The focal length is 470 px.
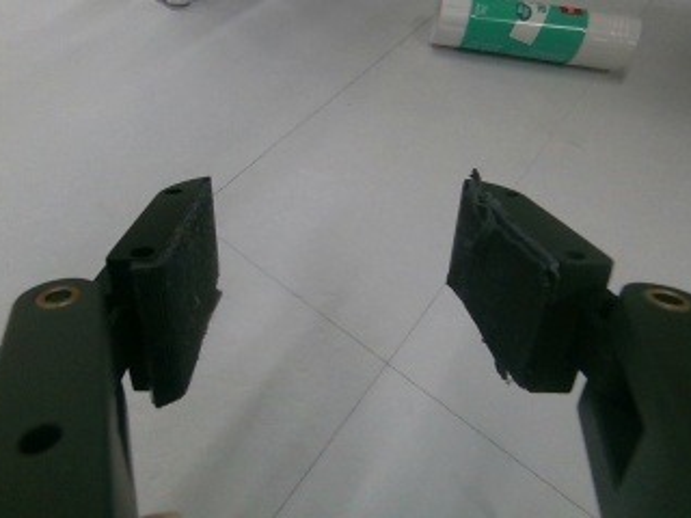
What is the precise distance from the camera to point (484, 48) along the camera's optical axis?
0.246m

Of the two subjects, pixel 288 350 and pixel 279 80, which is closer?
pixel 288 350

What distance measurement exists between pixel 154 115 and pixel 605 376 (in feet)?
0.651

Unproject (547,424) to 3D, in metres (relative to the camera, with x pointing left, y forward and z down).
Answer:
(-0.063, 0.153, 0.052)

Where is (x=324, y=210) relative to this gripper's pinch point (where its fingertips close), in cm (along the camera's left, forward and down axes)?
(0.4, 8.0, -1.5)

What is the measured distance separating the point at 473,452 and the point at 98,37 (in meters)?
0.253

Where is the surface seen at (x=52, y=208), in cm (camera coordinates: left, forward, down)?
(11.3, 17.2, -2.0)

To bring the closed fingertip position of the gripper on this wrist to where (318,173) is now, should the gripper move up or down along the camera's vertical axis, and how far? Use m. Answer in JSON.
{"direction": "up", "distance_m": 0.031}

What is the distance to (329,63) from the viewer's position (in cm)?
23.7

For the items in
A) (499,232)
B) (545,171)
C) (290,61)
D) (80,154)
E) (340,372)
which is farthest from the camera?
(290,61)

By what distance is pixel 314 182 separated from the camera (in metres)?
0.194

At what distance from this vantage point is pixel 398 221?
18.9 cm

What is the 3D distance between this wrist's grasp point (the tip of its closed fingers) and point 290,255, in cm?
6.9

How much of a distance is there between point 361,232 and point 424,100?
8.7cm

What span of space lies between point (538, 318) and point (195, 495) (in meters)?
0.104

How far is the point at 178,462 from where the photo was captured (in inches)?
5.17

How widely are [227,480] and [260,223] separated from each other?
9.1cm

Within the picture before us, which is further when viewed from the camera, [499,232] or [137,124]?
[137,124]

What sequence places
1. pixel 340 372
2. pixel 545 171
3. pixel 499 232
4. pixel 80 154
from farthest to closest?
1. pixel 545 171
2. pixel 80 154
3. pixel 340 372
4. pixel 499 232

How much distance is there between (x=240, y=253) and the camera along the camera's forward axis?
172 mm

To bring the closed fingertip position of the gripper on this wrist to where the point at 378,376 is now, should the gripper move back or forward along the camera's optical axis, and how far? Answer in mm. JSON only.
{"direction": "forward", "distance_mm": 46}

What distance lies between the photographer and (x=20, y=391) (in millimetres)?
58

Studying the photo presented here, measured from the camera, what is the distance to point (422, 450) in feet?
0.470

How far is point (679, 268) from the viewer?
0.194 metres

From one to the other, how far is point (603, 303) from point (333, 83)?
18.2 cm

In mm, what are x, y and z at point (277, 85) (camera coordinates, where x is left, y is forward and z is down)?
(33, 225, -84)
